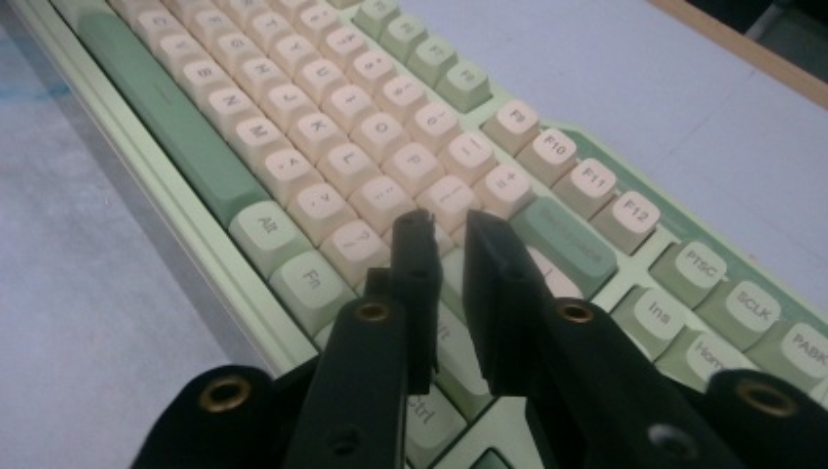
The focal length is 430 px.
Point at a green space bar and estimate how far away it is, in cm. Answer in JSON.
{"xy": [219, 178], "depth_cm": 13.9}
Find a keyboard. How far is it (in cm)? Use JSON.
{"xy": [299, 120], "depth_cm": 16.0}
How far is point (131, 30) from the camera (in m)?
0.177
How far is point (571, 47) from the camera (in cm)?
27.8
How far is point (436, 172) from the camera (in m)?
0.154
